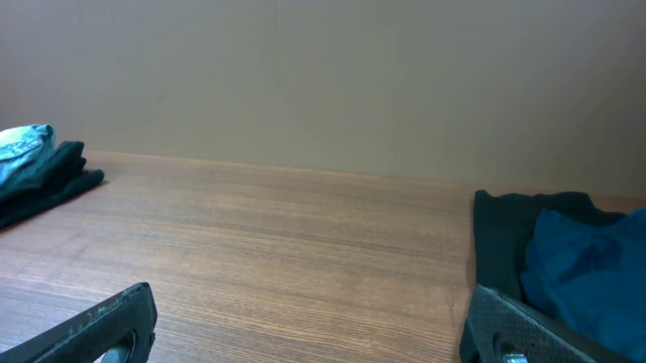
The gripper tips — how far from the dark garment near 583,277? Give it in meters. 0.369
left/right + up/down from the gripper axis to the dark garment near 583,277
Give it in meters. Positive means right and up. [0.271, -0.159]
